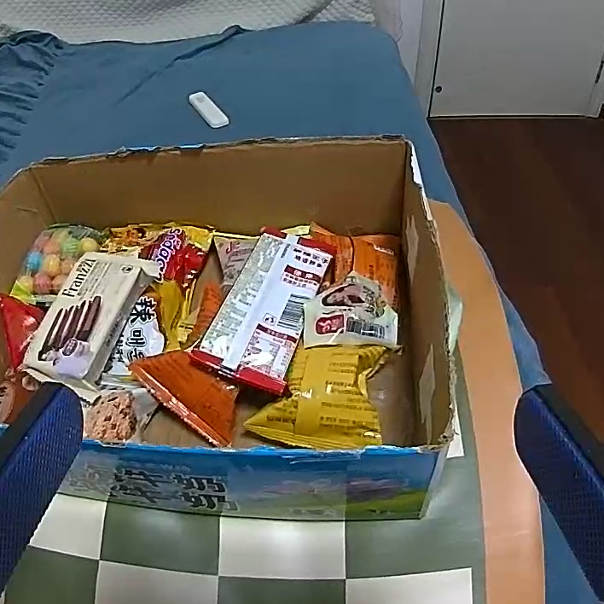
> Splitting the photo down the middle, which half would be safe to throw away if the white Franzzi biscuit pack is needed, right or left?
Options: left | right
right
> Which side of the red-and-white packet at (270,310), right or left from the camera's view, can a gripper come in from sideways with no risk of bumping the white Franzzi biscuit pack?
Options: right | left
right
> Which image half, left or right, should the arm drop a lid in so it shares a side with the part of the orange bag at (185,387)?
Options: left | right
left
